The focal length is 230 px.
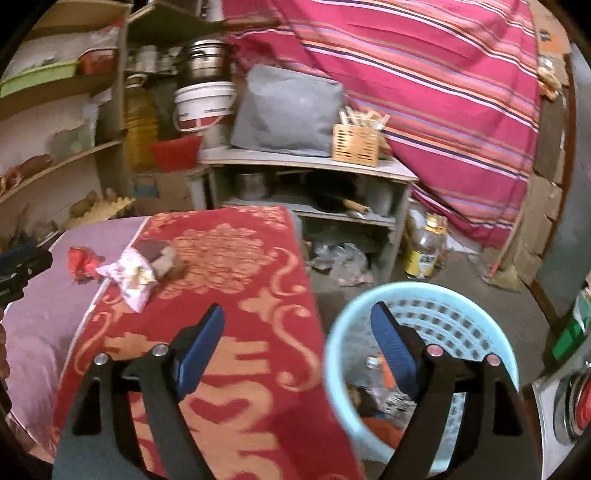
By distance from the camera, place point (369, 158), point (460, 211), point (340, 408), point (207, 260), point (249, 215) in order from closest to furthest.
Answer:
point (340, 408) < point (207, 260) < point (249, 215) < point (369, 158) < point (460, 211)

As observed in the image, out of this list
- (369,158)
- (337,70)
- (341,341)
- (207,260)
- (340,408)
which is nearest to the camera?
(340,408)

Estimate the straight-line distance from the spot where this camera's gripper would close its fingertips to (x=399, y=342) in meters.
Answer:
0.064

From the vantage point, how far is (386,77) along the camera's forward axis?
30.45 inches

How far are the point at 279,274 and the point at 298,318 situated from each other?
86 mm

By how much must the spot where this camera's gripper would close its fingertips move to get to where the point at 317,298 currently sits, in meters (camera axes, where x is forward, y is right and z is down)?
(0.823, 0.091, 0.202)

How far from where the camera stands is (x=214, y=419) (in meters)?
0.149

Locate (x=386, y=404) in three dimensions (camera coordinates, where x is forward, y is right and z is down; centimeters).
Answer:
(28.1, 14.8, 26.4)

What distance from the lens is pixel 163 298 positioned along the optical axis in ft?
0.907

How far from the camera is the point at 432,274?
1.097 m

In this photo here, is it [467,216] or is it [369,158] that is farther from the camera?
[467,216]

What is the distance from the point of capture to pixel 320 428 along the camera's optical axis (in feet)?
0.484

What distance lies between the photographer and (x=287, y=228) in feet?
1.478

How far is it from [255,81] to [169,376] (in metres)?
0.963

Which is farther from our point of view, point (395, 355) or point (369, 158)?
point (369, 158)

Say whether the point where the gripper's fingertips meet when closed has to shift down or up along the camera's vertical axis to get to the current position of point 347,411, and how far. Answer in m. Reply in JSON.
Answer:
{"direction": "down", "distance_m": 0.102}

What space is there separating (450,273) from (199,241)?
129.3cm

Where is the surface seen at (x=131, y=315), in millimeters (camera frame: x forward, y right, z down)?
(241, -227, 100)

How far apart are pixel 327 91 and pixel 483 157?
35.17 inches

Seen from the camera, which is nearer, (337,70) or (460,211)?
(337,70)

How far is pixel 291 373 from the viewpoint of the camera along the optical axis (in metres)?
0.197

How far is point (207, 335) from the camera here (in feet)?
0.288

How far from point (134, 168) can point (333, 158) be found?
85.1 centimetres

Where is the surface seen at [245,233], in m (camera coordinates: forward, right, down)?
(0.428, -0.097, -0.018)

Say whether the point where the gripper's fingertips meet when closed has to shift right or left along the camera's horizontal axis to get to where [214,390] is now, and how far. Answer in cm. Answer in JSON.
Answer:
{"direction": "left", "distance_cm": 8.0}

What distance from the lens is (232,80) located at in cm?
89.0

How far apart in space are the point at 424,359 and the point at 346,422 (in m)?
0.124
